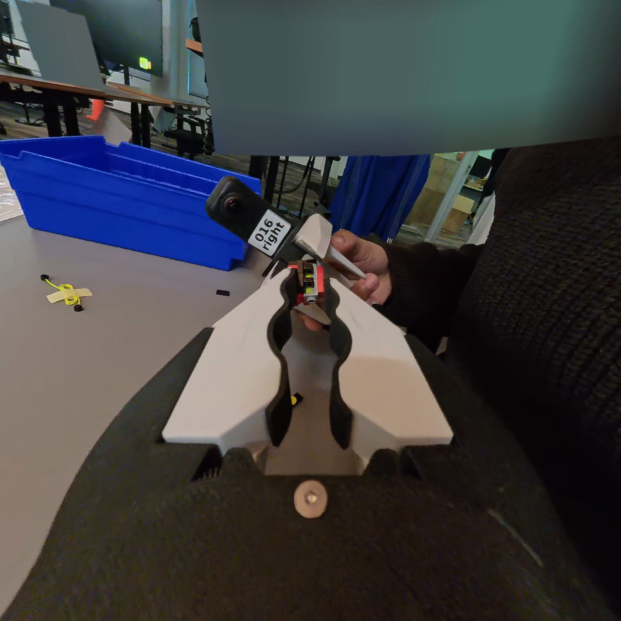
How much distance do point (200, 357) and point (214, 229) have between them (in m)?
0.34

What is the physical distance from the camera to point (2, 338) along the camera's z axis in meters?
0.24

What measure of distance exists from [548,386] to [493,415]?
101mm

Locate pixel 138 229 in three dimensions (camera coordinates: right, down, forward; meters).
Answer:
(-0.232, -0.110, 0.388)

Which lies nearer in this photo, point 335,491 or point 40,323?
point 335,491

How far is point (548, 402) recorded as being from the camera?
140 millimetres

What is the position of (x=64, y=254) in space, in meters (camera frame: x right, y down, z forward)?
(-0.306, -0.071, 0.360)

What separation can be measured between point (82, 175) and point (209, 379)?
0.40 meters

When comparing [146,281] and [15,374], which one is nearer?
[15,374]

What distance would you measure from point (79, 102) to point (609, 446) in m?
3.16

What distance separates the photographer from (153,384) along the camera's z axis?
7.8cm

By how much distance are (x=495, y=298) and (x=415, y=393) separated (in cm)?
13.9

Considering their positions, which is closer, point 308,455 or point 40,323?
point 308,455

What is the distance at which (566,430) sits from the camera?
0.430 feet

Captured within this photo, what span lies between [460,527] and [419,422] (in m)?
0.02

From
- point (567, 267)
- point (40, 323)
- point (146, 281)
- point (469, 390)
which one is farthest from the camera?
point (146, 281)

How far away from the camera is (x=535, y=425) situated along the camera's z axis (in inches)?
6.02

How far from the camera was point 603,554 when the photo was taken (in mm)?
120

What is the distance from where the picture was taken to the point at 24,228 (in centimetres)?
38.4

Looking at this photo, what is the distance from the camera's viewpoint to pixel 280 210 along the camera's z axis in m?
3.21

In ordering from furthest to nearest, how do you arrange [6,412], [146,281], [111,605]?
[146,281] → [6,412] → [111,605]

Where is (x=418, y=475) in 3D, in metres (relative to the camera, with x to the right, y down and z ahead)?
(0.022, 0.034, 0.060)

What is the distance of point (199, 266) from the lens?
42.2 centimetres
